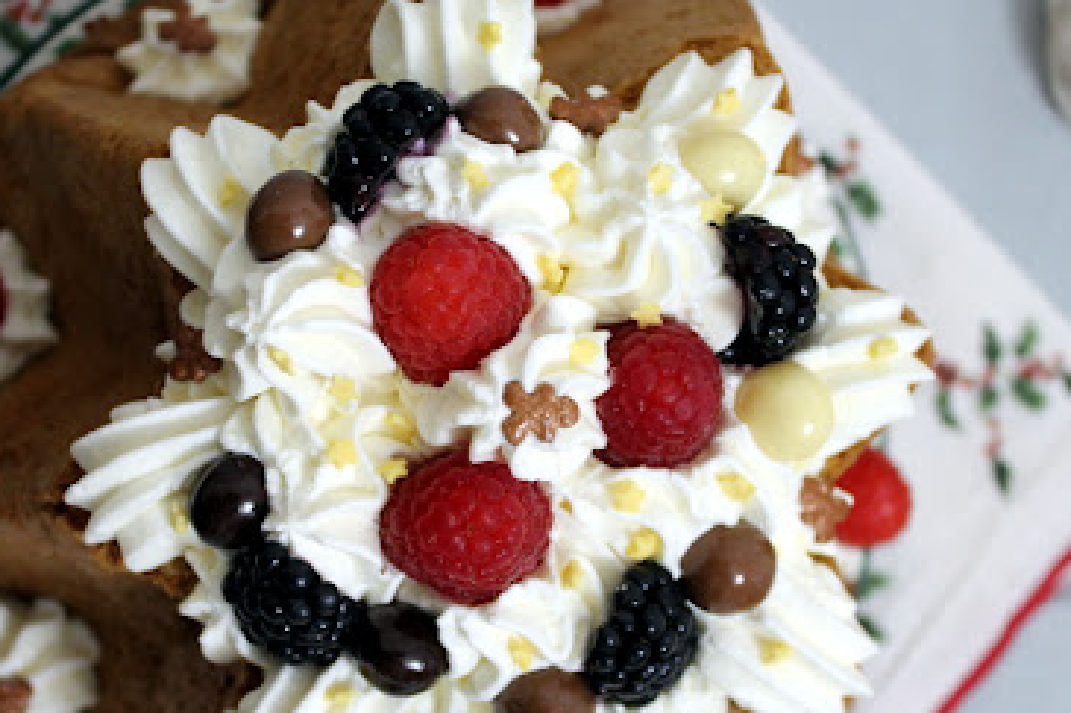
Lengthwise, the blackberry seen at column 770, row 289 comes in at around 0.8 in.
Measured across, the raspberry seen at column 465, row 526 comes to 0.8 in.
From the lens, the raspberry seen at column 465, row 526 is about 14.3 in away.
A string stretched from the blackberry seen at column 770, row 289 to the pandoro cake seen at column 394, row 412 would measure 2.3 in.
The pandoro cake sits 15.0 in from the camera.
